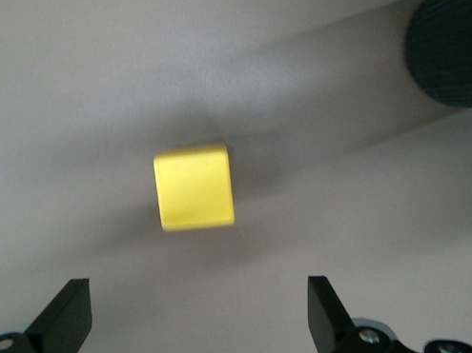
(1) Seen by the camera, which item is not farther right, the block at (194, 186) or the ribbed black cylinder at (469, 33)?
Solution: the block
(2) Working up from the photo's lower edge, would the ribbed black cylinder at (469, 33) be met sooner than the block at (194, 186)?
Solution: no
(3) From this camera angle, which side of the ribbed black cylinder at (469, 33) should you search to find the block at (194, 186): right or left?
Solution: left
